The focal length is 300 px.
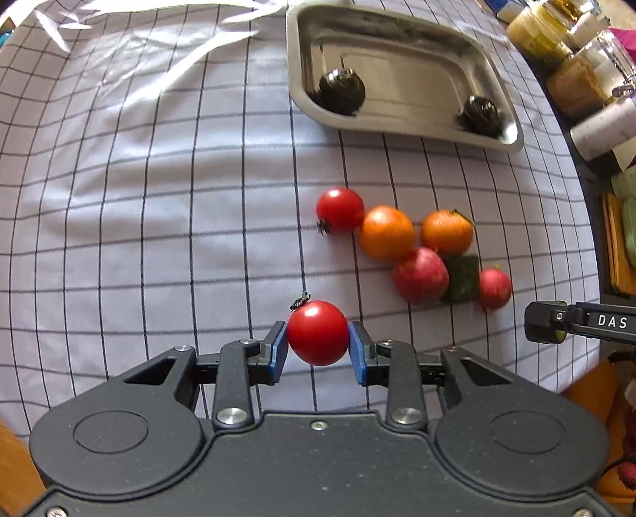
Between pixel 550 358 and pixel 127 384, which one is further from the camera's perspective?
pixel 550 358

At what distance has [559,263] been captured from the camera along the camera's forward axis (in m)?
0.28

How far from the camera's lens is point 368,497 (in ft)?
0.12

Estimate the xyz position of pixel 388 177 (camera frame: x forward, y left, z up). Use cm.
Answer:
(24.4, -5.8, 7.0)

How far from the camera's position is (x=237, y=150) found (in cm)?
22.3

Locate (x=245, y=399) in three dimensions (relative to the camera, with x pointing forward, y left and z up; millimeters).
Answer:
(67, 19, -35)

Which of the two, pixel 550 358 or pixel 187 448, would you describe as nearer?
pixel 187 448

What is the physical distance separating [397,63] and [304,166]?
0.18m

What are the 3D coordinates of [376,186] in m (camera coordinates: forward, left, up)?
(0.240, -0.046, 0.061)

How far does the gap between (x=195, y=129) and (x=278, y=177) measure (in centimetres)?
8.7

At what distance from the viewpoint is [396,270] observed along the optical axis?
0.21 metres

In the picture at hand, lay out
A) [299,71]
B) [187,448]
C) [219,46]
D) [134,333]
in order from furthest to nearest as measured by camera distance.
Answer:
1. [219,46]
2. [299,71]
3. [134,333]
4. [187,448]

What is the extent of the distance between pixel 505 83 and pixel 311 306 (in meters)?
0.42

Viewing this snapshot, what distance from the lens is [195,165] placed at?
0.704ft

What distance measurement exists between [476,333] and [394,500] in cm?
24.0

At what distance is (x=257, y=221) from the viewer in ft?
0.71

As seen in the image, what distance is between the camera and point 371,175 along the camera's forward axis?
0.24m

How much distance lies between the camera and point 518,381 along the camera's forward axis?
66 mm

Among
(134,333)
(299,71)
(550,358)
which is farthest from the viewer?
(550,358)

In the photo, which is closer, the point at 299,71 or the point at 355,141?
the point at 299,71

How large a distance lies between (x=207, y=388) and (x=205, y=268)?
8.9cm

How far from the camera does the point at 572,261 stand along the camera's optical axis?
0.924 ft

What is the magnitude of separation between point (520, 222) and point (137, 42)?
0.48 metres
